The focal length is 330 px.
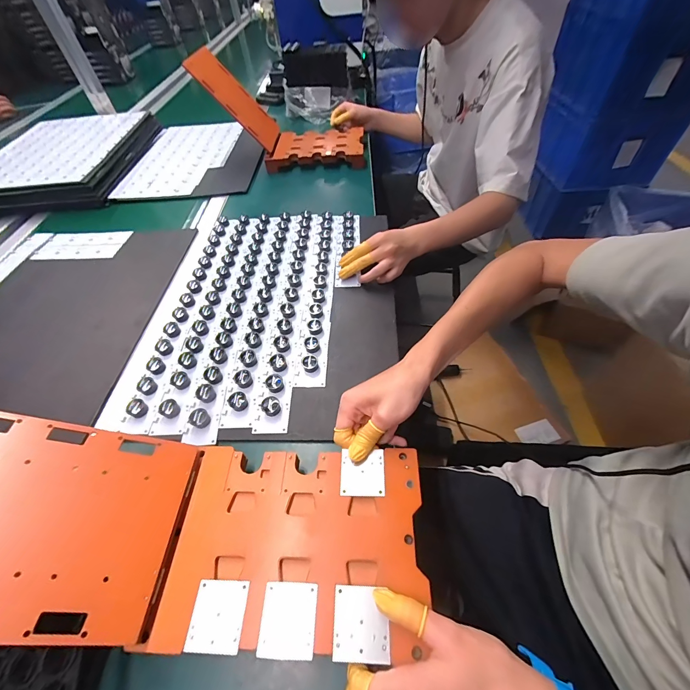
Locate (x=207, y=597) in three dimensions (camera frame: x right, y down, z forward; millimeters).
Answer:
(-120, 219, 287)

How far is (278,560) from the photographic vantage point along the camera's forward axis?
29.9 centimetres

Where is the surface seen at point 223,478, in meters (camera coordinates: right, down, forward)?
(-0.128, 0.140, 0.348)

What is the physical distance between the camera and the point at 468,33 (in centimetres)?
65.4

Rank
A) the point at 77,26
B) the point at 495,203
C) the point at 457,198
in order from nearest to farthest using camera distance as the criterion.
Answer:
1. the point at 495,203
2. the point at 457,198
3. the point at 77,26

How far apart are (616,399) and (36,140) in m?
1.97

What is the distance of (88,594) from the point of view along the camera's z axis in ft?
0.86

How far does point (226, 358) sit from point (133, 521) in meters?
0.23

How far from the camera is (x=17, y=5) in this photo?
1.33 metres

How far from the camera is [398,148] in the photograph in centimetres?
172.0

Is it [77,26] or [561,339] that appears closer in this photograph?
[561,339]

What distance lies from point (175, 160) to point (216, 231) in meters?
0.46

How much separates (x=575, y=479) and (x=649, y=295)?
0.30 metres

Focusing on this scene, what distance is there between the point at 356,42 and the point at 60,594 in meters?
1.73

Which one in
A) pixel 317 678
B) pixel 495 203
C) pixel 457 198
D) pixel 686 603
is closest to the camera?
pixel 317 678

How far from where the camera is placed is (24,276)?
630mm

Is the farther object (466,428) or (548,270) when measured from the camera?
(466,428)

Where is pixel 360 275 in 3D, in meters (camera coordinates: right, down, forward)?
(0.026, -0.117, 0.552)

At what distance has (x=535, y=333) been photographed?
52.51 inches

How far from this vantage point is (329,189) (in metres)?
0.84

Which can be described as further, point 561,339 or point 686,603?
point 561,339

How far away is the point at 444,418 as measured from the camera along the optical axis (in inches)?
38.15

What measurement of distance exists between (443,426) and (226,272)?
0.71 metres
